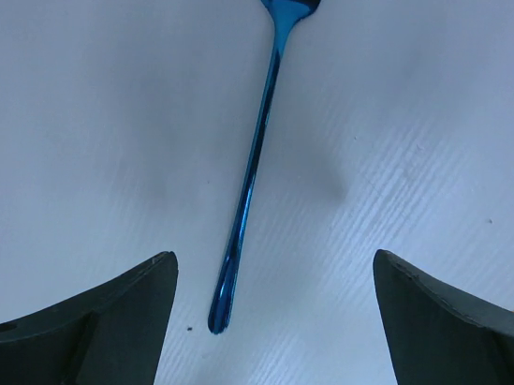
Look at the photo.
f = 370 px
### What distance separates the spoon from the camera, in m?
0.139 meters

